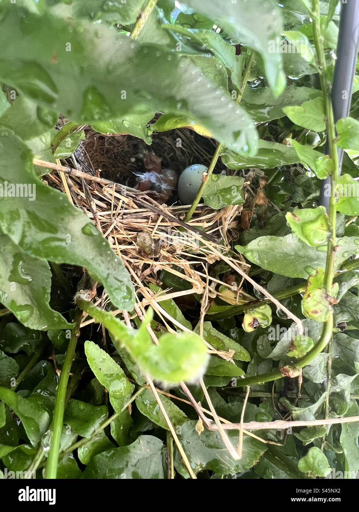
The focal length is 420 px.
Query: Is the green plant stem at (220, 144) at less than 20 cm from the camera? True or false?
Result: True
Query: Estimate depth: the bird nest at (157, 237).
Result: 17.5 cm
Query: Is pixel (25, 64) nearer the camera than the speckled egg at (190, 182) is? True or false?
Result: True
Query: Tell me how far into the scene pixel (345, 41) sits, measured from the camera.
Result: 11.1 cm
